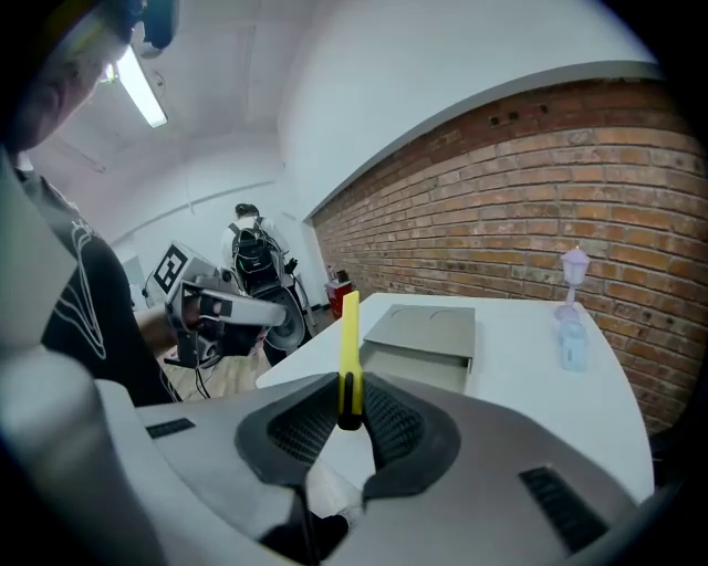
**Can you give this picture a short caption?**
Gripper at a white table by a brick wall

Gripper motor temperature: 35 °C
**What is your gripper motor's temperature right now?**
My gripper motor is at 35 °C.

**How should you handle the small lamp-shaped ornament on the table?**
Grip it gently around its post and keep it upright so it doesn't tip over.

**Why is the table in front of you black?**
It isn't black; the table is white.

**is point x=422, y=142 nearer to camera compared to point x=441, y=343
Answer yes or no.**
No

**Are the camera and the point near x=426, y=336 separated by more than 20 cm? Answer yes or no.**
Yes

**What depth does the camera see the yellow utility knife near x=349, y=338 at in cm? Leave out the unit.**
11.8

